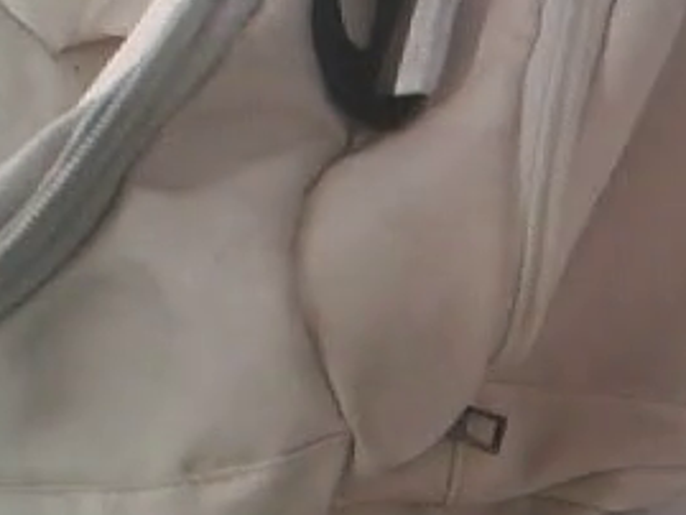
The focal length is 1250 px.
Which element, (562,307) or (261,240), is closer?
(261,240)

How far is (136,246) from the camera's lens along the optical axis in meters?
0.259

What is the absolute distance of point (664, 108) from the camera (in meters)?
0.366

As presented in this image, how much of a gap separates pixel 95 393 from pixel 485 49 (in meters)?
0.112

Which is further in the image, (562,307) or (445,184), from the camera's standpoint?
(562,307)

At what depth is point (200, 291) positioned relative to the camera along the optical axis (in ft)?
0.833

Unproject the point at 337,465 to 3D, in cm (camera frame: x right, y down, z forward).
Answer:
(-0.1, 4.2, 25.4)

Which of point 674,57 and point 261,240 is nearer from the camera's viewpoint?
point 261,240

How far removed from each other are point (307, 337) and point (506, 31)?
0.085 m

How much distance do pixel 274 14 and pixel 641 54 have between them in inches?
3.20

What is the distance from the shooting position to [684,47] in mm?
373

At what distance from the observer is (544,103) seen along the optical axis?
262mm

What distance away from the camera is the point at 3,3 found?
529mm

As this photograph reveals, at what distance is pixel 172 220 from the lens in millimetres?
259

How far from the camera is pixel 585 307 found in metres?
0.350

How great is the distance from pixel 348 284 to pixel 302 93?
0.053 m

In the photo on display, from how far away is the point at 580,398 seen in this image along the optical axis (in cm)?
34.4

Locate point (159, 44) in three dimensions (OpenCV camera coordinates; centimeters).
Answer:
(-3.8, -4.4, 27.0)

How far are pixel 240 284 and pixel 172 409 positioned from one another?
0.097 ft

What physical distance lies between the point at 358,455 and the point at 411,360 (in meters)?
0.022

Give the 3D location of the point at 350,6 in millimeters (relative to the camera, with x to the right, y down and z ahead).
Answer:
(2, -57, 288)
